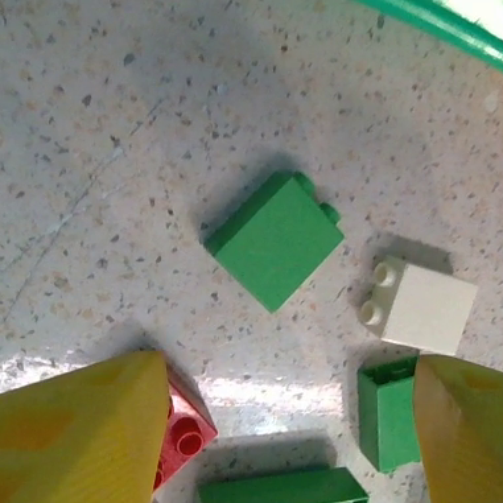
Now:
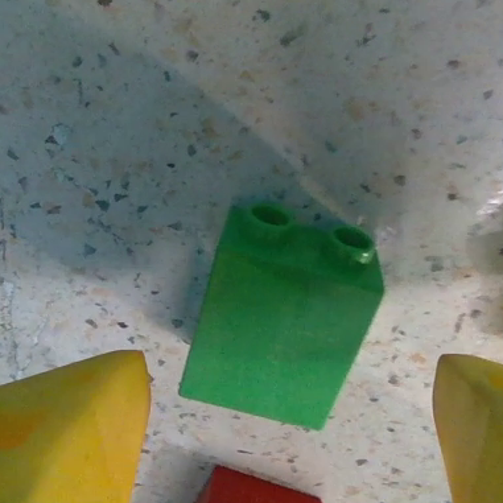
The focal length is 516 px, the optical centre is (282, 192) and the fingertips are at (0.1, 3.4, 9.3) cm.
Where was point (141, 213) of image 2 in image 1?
[231, 150]
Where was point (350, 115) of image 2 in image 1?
[348, 157]
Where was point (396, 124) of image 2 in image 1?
[362, 171]
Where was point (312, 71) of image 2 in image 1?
[343, 130]
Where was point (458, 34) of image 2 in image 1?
[398, 148]
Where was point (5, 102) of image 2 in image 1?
[206, 56]
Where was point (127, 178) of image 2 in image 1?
[237, 129]
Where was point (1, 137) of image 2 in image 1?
[190, 70]
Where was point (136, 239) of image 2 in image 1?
[217, 163]
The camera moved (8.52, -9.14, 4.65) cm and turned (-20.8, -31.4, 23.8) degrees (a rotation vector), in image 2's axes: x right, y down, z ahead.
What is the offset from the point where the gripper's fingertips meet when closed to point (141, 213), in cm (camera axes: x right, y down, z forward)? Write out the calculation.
In image 1: (231, 150)
Lens distortion: small
Corrected for the turn = (231, 150) rotated by (20.8, 31.4, -23.8) degrees = (473, -104)
Parallax in x = 473 − 141 = 332 px
Pixels from centre = 473 − 282 = 191 px
Depth = (focal length × move right − pixels from centre × move ahead) / parallax = (516 × 8.52 − 191 × 4.65) / 332 = (4396.32 − 888.15) / 332 = 3508.17 / 332 = 10.6 cm
Right of the camera = (x − centre x) × depth / focal length = (141 − 282) × 10.6 / 516 = -2.9 cm
Down from the camera = (y − centre y) × depth / focal length = (213 − 192) × 10.6 / 516 = 0.4 cm
Offset = (right, down, depth) − fingertips = (-2.9, 0.4, 10.6) − (0.1, 3.4, 9.3) = (-3.0, -3.0, 1.3) cm
Between the fingers? no
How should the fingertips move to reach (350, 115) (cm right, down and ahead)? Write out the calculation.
In image 1: (348, 157)
Lens distortion: small
Corrected for the turn = (348, 157) rotated by (20.8, 31.4, -23.8) degrees = (640, -194)
Parallax in y = -194 − 115 = -309 px
Pixels from centre = -194 − 192 = -386 px
Depth = (focal length × move down − pixels from centre × move ahead) / parallax = (516 × (-9.14) − (-386) × 4.65) / (-309) = (-4716.24 − (-1794.9)) / (-309) = -2921.34 / (-309) = 9.5 cm
Right of the camera = (x − centre x) × depth / focal length = (350 − 282) × 9.5 / 516 = 1.3 cm
Down from the camera = (y − centre y) × depth / focal length = (115 − 192) × 9.5 / 516 = -1.4 cm
Offset = (right, down, depth) − fingertips = (1.3, -1.4, 9.5) − (0.1, 3.4, 9.3) = (1.2, -4.8, 0.2) cm
Between the fingers? no
